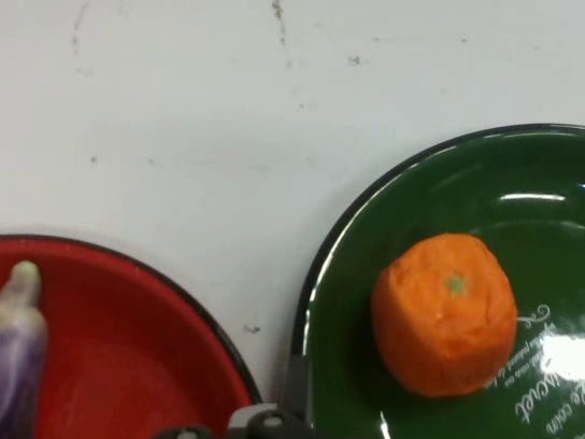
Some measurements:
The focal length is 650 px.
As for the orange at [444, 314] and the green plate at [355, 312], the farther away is the green plate.
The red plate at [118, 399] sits 280 mm from the camera.
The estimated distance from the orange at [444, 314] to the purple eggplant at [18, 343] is 169 mm.
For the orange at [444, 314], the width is 59 mm.
